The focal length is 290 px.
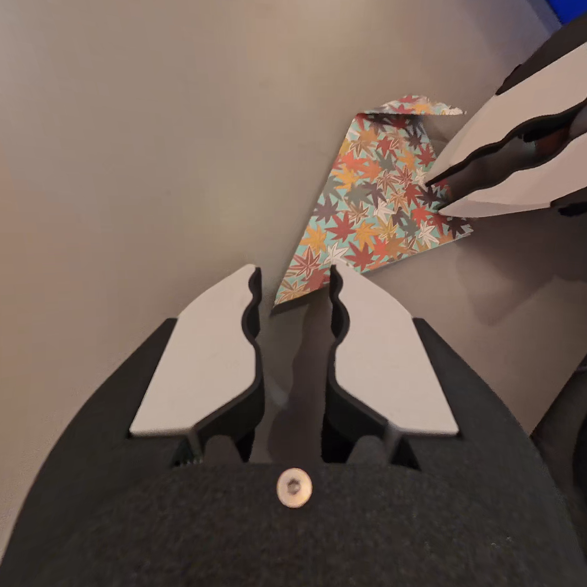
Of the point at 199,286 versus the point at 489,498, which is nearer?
the point at 489,498

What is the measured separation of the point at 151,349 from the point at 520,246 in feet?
0.814

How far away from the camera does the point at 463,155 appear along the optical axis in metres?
0.169

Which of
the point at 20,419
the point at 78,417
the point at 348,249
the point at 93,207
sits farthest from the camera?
the point at 348,249

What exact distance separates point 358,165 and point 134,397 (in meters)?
0.172

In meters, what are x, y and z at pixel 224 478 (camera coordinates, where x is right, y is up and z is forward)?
(-0.012, -0.032, 0.051)

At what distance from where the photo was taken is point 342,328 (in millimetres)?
99

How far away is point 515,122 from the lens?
0.155 metres

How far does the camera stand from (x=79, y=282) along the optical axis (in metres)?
0.130

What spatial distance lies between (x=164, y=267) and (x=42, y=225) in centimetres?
5.4

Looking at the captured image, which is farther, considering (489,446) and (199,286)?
(199,286)

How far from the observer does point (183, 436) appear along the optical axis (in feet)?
0.203

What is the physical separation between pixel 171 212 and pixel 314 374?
111 mm

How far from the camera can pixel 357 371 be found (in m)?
0.075

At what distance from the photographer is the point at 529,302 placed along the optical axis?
7.90 inches

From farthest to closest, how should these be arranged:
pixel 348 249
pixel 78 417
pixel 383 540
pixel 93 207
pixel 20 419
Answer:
pixel 348 249 > pixel 93 207 > pixel 20 419 > pixel 78 417 > pixel 383 540

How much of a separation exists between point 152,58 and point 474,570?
0.752 feet

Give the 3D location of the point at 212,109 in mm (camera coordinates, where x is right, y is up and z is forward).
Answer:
(-46, 104, 161)

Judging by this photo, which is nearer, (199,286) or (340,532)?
(340,532)

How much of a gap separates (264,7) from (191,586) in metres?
0.266

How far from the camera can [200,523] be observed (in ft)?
0.150

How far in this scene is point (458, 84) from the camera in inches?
8.64

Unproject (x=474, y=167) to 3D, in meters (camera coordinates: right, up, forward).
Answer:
(0.135, 0.094, 0.209)
